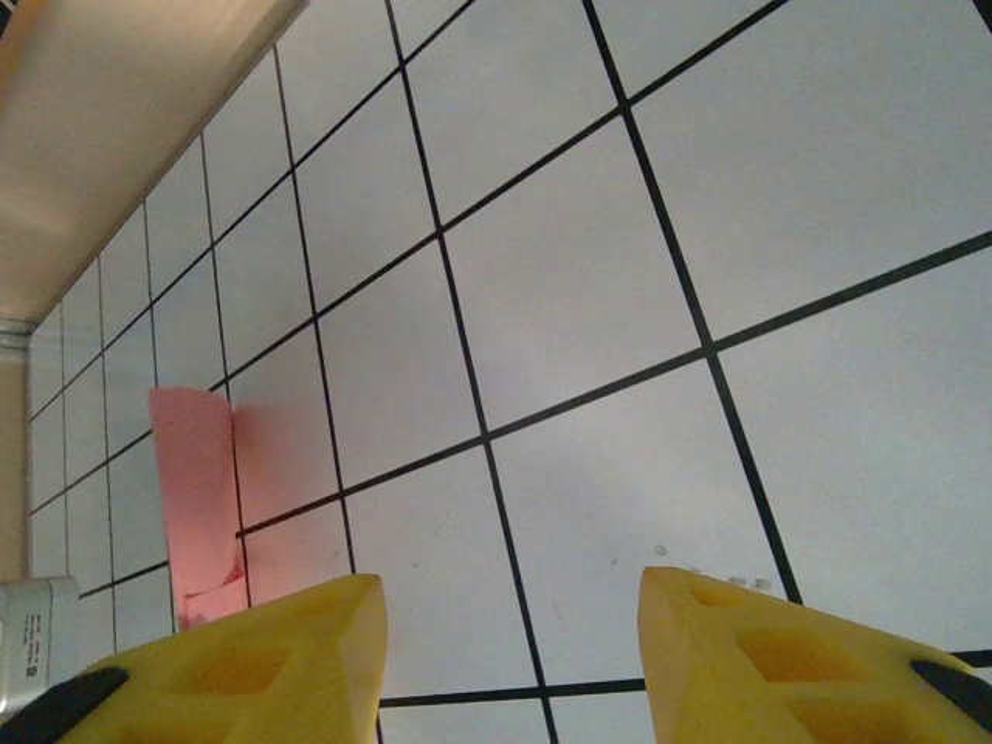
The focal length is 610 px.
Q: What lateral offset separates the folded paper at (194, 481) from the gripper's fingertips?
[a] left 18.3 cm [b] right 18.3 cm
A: a
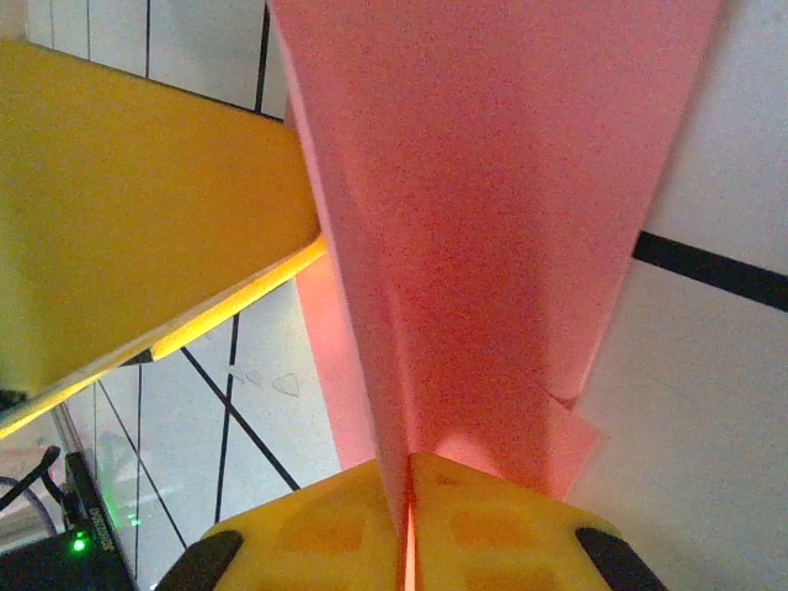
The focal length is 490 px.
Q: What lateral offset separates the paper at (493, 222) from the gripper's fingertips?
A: right 1.4 cm
